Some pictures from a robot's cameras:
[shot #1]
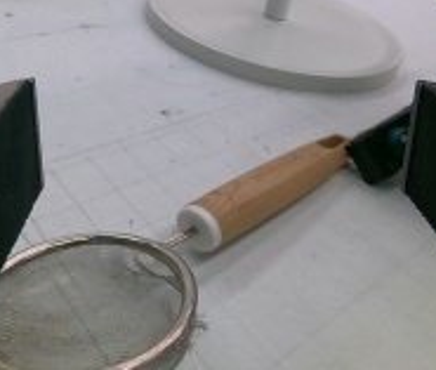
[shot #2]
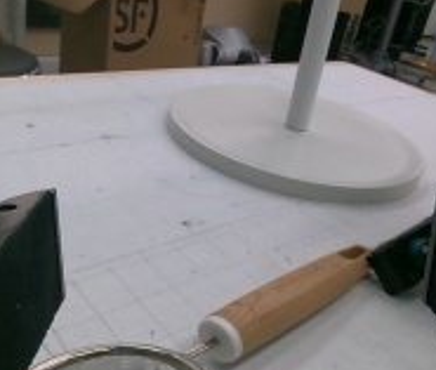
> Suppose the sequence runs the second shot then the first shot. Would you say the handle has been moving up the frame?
yes
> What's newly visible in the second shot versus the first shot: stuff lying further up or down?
up
